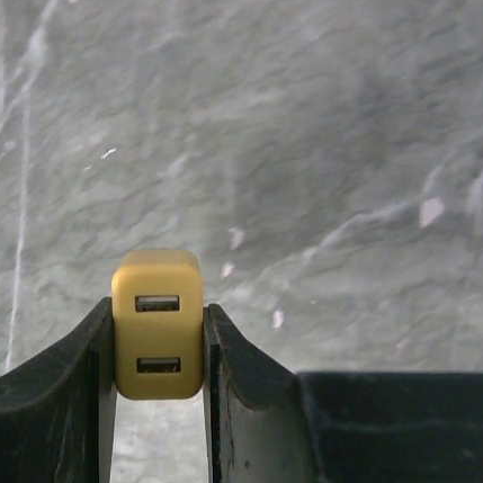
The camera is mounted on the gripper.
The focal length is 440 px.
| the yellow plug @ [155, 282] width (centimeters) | 2.5 |
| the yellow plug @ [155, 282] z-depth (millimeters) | 123 |
